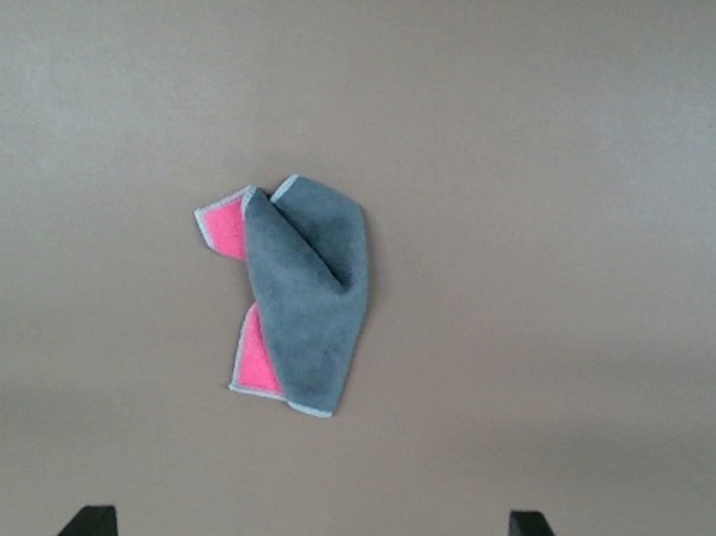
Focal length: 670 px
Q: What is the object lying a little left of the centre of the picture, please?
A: A crumpled grey and pink cloth.
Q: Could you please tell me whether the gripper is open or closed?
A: The gripper is open, with its two fingers well apart.
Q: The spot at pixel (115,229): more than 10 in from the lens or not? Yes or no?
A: yes
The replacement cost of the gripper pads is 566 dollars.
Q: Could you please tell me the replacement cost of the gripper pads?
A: 566 dollars
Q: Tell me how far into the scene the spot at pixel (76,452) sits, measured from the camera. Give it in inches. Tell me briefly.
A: Its depth is about 23.8 in.
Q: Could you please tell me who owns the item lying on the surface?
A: I'm sorry, but I can't tell who owns it from the photo.
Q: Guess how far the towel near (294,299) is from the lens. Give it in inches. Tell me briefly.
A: The camera is 22.0 in from the towel near (294,299).
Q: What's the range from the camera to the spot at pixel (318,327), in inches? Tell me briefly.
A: Roughly 22.4 in.
